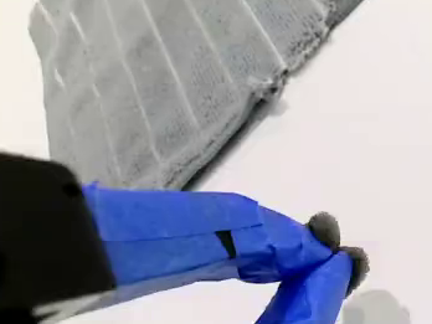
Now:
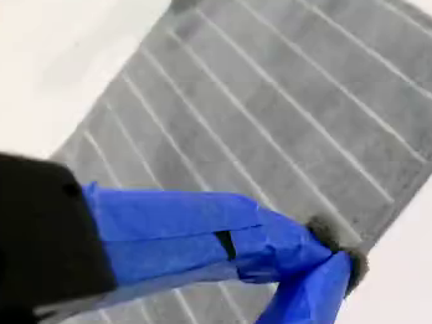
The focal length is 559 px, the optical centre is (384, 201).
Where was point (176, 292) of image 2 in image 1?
[162, 65]
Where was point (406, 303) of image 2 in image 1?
[416, 28]
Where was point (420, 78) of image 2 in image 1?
out of view
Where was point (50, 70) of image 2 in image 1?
out of view
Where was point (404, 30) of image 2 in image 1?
out of view
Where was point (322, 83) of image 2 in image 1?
out of view
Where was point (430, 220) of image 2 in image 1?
out of view
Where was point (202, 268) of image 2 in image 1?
on the gripper
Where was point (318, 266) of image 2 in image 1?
on the gripper
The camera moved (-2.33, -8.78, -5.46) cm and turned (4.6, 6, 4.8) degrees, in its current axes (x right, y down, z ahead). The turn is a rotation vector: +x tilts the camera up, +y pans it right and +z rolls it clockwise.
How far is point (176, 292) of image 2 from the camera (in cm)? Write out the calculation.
In image 1: (162, 65)
Lens distortion: small
Corrected for the turn = (162, 65) rotated by (-4.6, -6, -4.8) degrees = (86, 128)
Disparity in y = 128 - 292 = -164 px
Pixels from centre = 128 - 201 = -73 px
Depth = (focal length * move down - pixels from centre * move ahead) / disparity = (559 * (-8.78) - (-73) * (-5.46)) / (-164) = (-4908.02 - 398.58) / (-164) = -5306.6 / (-164) = 32.4 cm
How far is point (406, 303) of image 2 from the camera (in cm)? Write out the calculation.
In image 1: (416, 28)
Lens distortion: small
Corrected for the turn = (416, 28) rotated by (-4.6, -6, -4.8) degrees = (345, 76)
Disparity in y = 76 - 303 = -227 px
Pixels from centre = 76 - 201 = -125 px
Depth = (focal length * move down - pixels from centre * move ahead) / disparity = (559 * (-8.78) - (-125) * (-5.46)) / (-227) = (-4908.02 - 682.5) / (-227) = -5590.52 / (-227) = 24.6 cm
